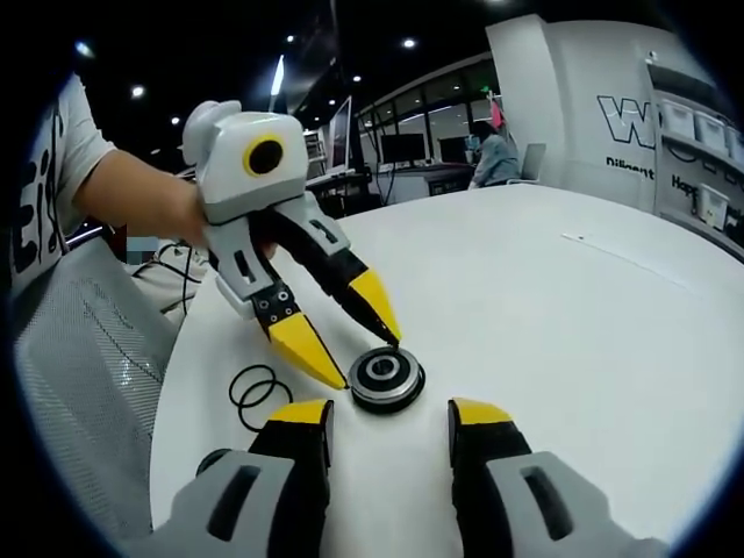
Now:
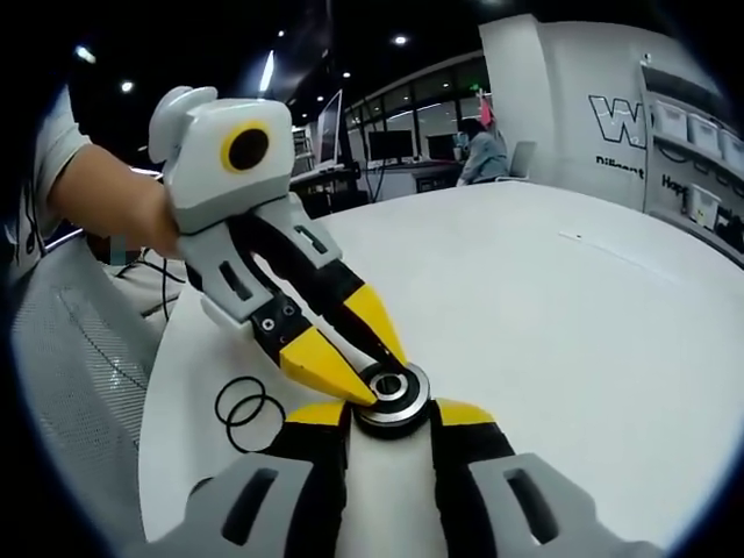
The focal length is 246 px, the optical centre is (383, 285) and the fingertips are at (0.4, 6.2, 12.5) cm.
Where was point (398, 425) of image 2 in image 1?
[390, 402]
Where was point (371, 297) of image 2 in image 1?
[374, 280]
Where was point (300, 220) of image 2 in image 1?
[314, 215]
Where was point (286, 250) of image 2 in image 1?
[302, 240]
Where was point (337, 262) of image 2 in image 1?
[346, 250]
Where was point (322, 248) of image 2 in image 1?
[333, 238]
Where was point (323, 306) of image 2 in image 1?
[333, 287]
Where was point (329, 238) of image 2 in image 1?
[339, 231]
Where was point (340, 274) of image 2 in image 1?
[347, 261]
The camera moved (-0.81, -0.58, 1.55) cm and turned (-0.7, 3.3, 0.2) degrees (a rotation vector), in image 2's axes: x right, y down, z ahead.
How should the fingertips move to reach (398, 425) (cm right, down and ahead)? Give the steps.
Match in image 1: (390, 402)
Lens distortion: too large to triangulate
Estimated depth ≈ 10.4 cm
Right of the camera ≈ 0.7 cm
Down from the camera ≈ 6.7 cm
From the fingertips = (right, down, depth) - fingertips = (0.7, 6.7, 10.4) - (0.4, 6.2, 12.5) = (0.3, 0.5, -2.1) cm
Between the fingers? yes
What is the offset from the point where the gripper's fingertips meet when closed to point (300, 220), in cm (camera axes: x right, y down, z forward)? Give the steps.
Match in image 1: (314, 215)
Lens distortion: small
With the camera's turn undone = (314, 215) rotated by (0.7, -3.3, -0.2) degrees = (298, 211)
Parallax in y = 211 - 220 = -9 px, too small to triangulate
Estimated depth ≈ 13.7 cm
Right of the camera ≈ -4.9 cm
Down from the camera ≈ -3.9 cm
From the fingertips = (right, down, depth) - fingertips = (-4.9, -3.9, 13.7) - (0.4, 6.2, 12.5) = (-5.3, -10.1, 1.2) cm
Between the fingers? no
